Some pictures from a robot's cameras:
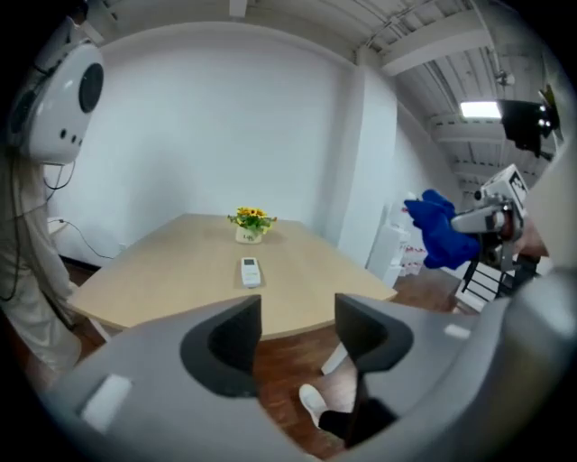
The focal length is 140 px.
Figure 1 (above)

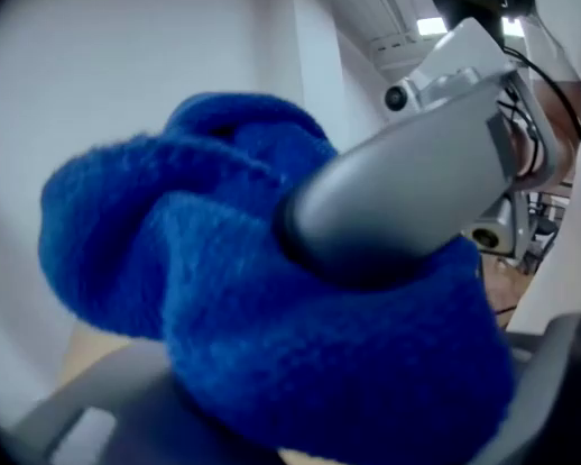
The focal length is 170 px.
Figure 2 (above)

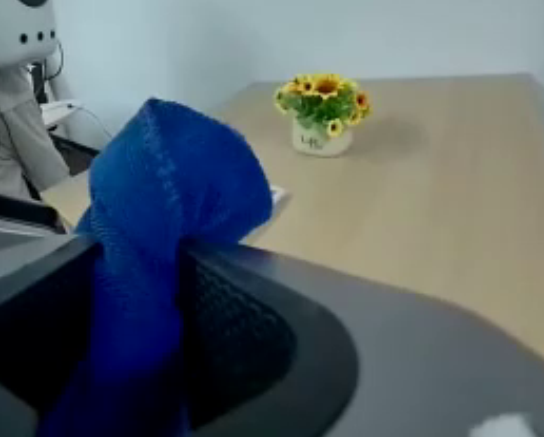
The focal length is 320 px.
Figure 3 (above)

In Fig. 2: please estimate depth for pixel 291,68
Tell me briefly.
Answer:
The camera is 70.4 centimetres from pixel 291,68.
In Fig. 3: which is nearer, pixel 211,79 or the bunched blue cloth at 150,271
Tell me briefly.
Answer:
Closer: the bunched blue cloth at 150,271
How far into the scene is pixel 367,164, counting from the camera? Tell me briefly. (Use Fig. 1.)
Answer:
92.2 centimetres from the camera.
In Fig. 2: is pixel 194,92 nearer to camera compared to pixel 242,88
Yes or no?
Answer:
yes
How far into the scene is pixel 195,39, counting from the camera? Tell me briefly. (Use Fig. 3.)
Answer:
It's 121.3 centimetres away.
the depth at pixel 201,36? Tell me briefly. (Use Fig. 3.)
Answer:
The camera is 119.0 centimetres from pixel 201,36.
